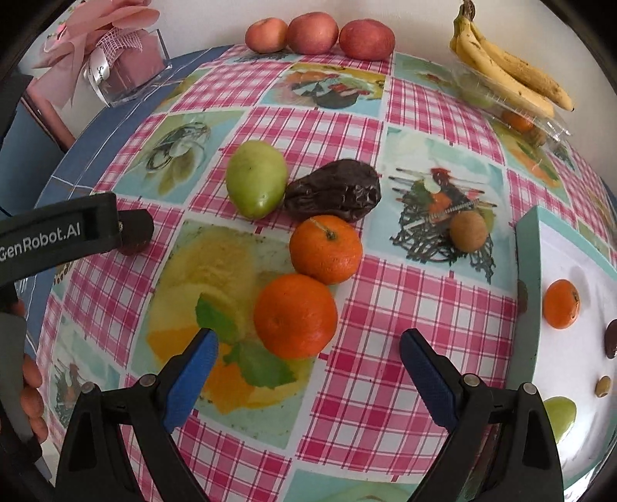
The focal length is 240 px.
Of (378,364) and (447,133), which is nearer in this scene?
(378,364)

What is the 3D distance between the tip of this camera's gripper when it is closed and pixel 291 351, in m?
0.03

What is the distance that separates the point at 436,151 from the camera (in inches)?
6.20

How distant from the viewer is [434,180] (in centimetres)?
15.1

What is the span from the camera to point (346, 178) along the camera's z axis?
0.392 ft

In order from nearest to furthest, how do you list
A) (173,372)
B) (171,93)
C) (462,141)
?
(173,372) → (462,141) → (171,93)

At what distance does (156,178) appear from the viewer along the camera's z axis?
17.0 centimetres

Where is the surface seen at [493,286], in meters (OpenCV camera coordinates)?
(0.125, 0.014, 0.122)

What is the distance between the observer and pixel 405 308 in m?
0.12

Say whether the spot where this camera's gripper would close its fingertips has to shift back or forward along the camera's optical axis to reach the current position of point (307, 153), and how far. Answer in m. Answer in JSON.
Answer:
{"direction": "forward", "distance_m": 0.035}

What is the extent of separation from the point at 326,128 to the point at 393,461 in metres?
0.24

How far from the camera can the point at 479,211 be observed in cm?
14.1

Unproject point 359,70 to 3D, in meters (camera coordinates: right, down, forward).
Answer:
(0.065, -0.240, 0.213)

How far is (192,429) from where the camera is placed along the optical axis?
4.10 inches

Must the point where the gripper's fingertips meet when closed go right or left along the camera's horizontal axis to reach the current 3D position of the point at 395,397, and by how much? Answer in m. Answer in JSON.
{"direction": "right", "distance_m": 0.046}

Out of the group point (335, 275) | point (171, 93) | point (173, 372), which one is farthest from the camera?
point (171, 93)

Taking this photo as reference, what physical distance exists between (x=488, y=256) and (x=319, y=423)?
151 mm

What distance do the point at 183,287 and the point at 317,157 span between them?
12.9cm

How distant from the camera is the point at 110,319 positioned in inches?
5.10

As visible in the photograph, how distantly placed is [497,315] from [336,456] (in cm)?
13.1

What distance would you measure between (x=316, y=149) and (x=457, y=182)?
11.3 cm

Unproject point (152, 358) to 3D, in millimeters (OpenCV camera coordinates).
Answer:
(-100, 59, 120)

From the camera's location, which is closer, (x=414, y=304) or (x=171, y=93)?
(x=414, y=304)

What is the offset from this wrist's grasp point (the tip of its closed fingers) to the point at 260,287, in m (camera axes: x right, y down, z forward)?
(-0.028, -0.024, 0.003)

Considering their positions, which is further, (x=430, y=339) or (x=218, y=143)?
(x=218, y=143)

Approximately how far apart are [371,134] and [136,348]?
23.6 centimetres

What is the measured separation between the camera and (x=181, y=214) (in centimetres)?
15.4
